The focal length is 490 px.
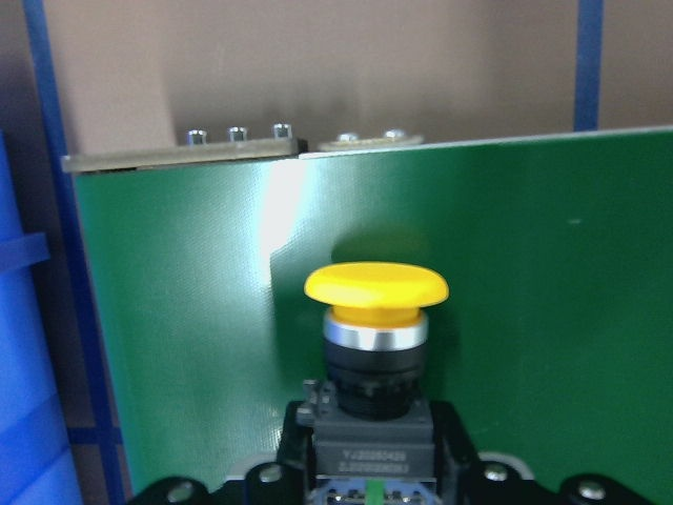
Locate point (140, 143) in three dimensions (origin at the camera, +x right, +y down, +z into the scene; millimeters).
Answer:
(-92, -51, 226)

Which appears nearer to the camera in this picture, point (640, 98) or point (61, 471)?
point (640, 98)

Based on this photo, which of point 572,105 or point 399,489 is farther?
point 572,105

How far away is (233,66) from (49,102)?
8.9 centimetres

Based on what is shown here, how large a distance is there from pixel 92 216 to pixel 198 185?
38 millimetres

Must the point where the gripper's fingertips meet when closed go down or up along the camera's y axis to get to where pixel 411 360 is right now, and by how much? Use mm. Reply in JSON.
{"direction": "up", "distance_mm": 28}

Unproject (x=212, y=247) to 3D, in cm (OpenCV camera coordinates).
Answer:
(-4.2, -0.2, 16.1)

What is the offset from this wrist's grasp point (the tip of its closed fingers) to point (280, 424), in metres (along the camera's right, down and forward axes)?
(-0.033, 0.003, 0.013)

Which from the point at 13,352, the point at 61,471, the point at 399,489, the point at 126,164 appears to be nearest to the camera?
the point at 399,489

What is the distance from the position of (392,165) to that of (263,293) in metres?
0.060

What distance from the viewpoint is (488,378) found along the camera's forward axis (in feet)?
0.536

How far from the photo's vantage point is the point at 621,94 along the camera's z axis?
0.202 metres

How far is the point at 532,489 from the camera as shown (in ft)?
0.365

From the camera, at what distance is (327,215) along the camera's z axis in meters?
0.156

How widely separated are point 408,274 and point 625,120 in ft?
0.432

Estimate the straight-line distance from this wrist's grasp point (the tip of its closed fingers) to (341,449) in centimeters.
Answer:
3.2

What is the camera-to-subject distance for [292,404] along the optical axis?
155 mm

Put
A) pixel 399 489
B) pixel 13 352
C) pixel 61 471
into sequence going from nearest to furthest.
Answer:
pixel 399 489
pixel 13 352
pixel 61 471

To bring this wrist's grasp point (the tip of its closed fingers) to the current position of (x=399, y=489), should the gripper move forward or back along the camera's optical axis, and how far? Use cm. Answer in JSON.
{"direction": "back", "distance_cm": 2.7}

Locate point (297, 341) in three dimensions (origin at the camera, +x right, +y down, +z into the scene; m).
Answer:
(-0.014, 0.030, 0.166)

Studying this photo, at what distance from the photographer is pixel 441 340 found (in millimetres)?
162

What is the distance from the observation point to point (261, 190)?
0.155m

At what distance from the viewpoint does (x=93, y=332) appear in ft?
0.814

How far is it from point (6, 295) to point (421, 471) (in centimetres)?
19.8

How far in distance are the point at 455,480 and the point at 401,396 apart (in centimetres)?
2.6

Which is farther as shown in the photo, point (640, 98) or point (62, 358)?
point (62, 358)

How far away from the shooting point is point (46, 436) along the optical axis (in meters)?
0.244
